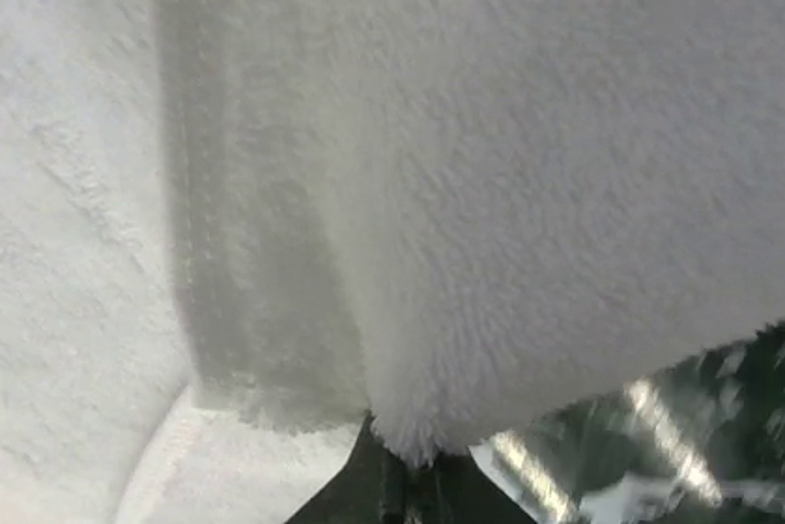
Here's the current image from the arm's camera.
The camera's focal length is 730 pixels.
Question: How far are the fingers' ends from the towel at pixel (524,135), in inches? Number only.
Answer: 2.7

